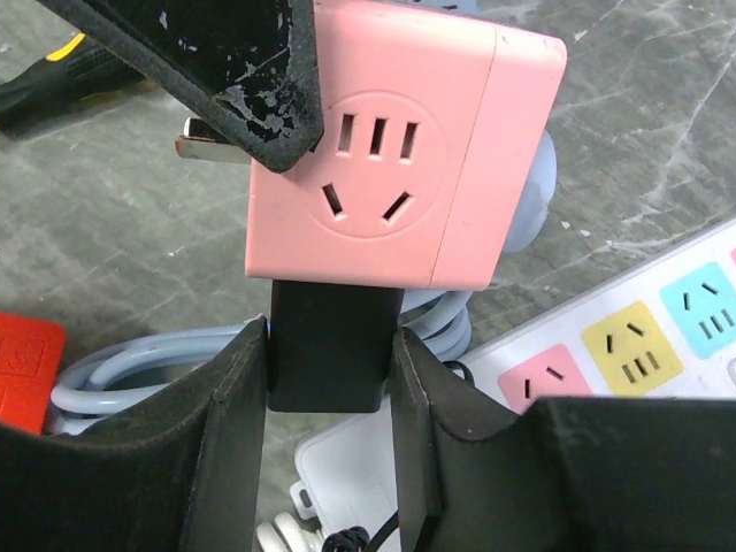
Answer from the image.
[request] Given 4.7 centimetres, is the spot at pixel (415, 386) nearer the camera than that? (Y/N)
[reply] N
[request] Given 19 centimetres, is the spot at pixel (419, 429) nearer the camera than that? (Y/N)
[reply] Y
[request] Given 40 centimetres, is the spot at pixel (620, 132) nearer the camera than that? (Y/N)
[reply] Y
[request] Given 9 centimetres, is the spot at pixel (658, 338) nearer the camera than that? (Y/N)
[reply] N
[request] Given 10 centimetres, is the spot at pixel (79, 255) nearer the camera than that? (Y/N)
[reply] N
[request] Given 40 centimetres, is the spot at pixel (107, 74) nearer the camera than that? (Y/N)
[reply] Y
